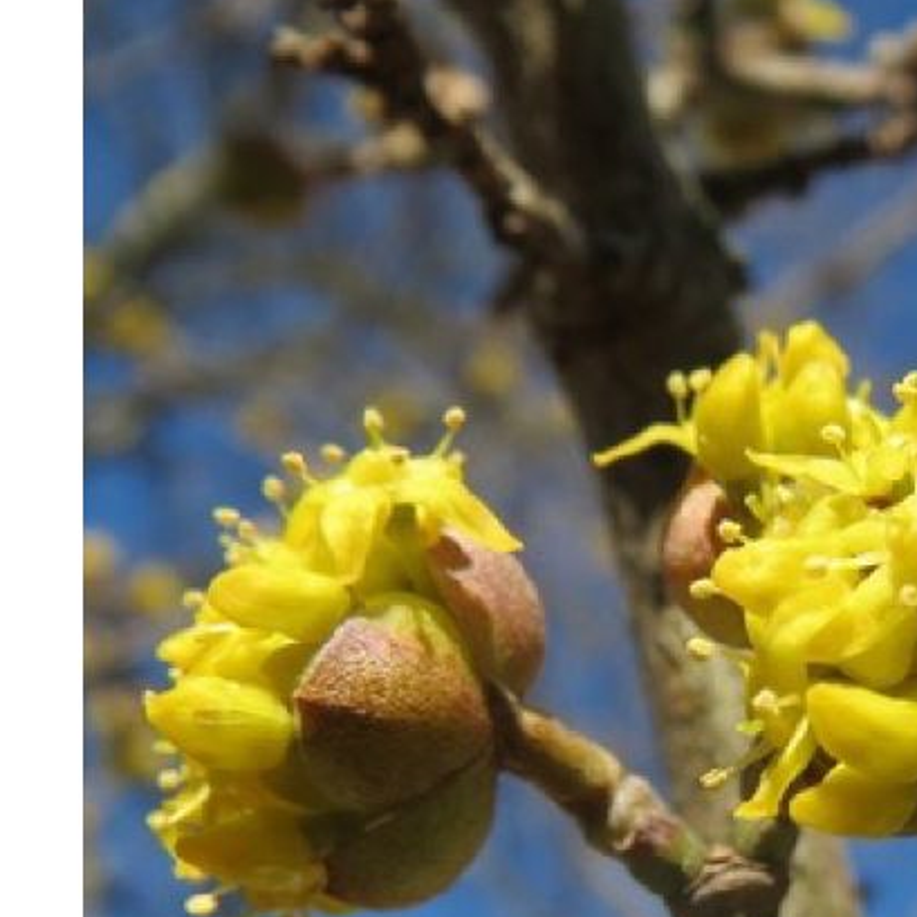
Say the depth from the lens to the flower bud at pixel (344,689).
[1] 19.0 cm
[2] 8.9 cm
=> 2
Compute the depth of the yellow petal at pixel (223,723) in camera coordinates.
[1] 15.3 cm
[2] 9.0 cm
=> 2
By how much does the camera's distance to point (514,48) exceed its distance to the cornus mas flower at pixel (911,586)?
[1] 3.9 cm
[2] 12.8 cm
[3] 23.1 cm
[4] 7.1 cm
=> 1
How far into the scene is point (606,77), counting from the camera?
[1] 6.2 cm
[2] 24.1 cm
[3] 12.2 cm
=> 3
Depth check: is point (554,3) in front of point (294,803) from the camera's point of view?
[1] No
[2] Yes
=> 1
